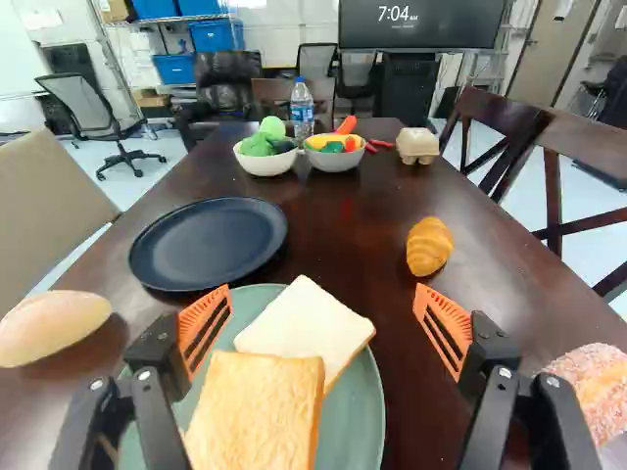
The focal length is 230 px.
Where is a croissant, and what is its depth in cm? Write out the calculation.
Position in the image: (429, 248)
Edges: (412, 226), (441, 267)
Size in pixels = sqrt((441 - 412)^2 + (267 - 226)^2) = 50 px
Real size ≈ 7.6 cm
Depth = focal length * real size / size in pixels = 230 * 7.6 / 50 = 35.0 cm
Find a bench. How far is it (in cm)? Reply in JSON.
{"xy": [362, 211], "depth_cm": 48.3}
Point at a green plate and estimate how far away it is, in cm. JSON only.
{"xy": [375, 430], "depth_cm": 19.3}
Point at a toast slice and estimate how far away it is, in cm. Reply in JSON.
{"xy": [255, 407], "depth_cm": 19.2}
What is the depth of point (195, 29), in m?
2.510
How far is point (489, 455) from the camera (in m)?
0.076
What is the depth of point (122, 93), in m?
3.346
